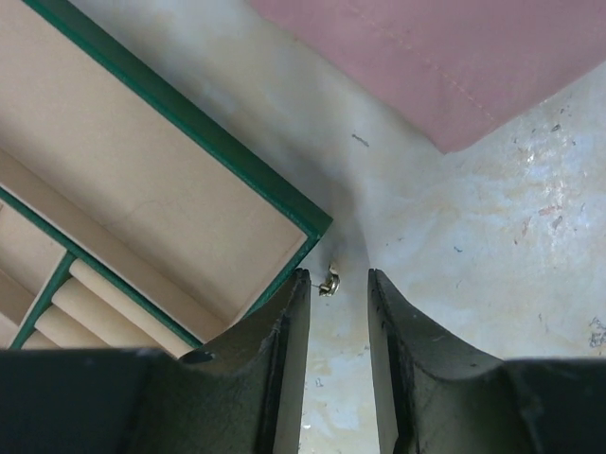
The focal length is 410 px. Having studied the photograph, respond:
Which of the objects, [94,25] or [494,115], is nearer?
[494,115]

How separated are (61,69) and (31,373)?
0.161m

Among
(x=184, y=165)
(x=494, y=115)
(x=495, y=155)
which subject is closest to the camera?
(x=494, y=115)

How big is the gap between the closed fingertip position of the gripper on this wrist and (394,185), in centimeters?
4.0

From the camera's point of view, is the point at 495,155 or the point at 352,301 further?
the point at 352,301

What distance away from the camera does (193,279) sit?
173mm

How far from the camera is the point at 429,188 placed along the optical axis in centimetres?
14.6

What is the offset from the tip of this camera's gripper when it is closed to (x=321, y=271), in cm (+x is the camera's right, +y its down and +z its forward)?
(-0.5, -0.1, 1.5)

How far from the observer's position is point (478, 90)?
116 mm

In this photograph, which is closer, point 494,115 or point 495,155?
point 494,115

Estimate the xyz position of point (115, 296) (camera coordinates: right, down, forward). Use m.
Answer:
(-0.072, 0.027, 0.163)

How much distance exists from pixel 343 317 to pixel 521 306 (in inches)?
2.74

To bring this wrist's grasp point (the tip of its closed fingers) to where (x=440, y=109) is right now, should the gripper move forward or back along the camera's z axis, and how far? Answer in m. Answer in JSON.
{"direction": "back", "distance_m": 0.031}

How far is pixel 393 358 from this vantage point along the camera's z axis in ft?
0.258

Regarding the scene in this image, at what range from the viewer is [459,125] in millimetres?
118

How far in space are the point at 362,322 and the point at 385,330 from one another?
0.248ft

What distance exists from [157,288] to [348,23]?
0.120 metres

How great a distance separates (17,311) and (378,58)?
0.175 meters

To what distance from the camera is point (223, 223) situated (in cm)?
16.4

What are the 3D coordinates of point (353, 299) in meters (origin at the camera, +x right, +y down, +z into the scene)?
(0.021, 0.029, 0.164)

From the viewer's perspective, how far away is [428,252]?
0.499 ft

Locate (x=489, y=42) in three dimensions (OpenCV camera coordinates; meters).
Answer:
(0.055, -0.054, 0.115)

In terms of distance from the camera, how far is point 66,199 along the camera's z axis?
0.565ft

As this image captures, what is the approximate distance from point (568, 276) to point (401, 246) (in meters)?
0.063

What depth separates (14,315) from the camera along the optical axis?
178mm

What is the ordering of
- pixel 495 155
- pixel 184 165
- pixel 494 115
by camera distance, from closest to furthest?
pixel 494 115 → pixel 495 155 → pixel 184 165

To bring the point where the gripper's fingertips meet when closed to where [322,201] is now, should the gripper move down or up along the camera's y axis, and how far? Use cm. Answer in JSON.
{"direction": "up", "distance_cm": 2.9}
